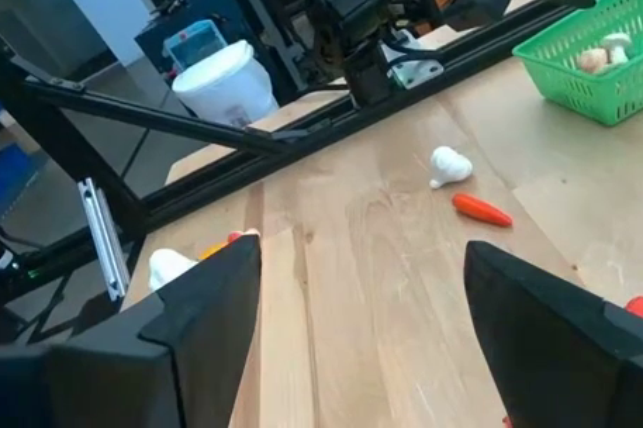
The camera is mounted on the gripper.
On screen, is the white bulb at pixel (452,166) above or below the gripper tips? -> Above.
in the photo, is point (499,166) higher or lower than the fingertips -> Higher.
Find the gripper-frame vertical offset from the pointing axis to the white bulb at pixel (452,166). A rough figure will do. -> 0.08 metres down.
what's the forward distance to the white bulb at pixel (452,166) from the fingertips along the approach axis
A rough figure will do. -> Approx. 0.28 metres.
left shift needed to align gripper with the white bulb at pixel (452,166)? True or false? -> False
